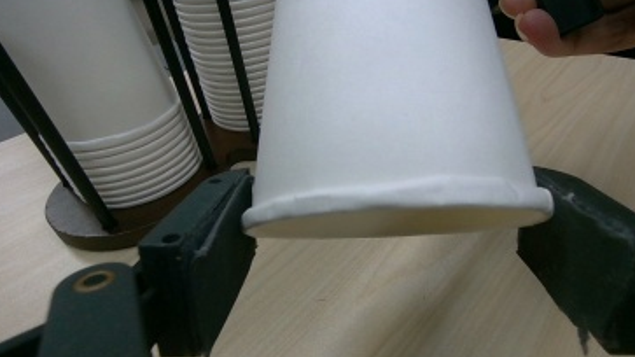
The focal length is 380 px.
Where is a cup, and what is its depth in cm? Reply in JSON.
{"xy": [382, 84], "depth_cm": 6.8}
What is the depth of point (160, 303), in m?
0.066
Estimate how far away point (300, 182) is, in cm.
6.9
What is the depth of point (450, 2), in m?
0.078
